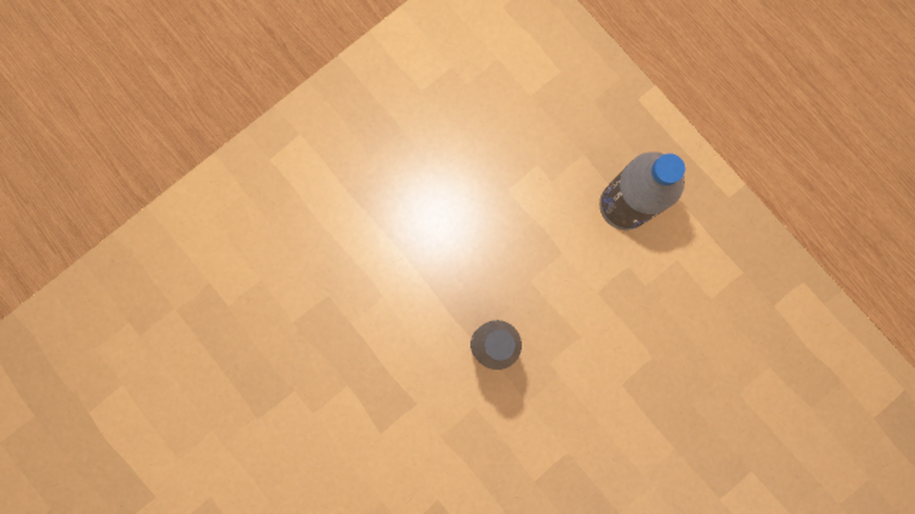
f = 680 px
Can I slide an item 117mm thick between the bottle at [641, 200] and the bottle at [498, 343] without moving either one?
Yes.
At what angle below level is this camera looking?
83 degrees.
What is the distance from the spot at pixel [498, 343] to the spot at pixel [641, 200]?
218mm.
